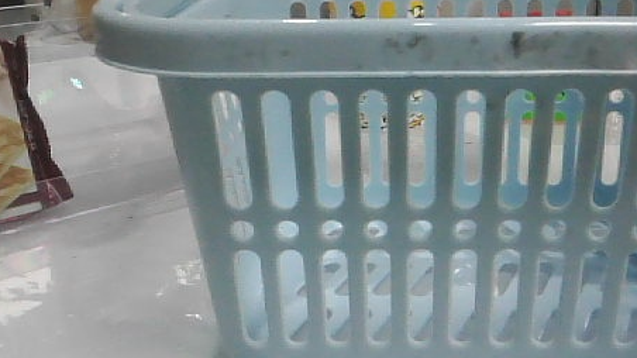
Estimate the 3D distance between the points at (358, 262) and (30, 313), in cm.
21.8
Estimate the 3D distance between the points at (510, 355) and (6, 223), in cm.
36.8
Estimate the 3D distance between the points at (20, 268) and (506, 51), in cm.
35.9
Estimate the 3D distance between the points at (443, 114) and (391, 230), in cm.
5.7
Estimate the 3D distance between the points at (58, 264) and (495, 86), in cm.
32.7
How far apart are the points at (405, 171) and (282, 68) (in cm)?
6.9
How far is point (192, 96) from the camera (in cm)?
27.1
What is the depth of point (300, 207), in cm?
29.1
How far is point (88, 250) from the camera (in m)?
0.461
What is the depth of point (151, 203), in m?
0.522
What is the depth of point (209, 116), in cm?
27.3
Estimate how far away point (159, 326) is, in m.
0.386
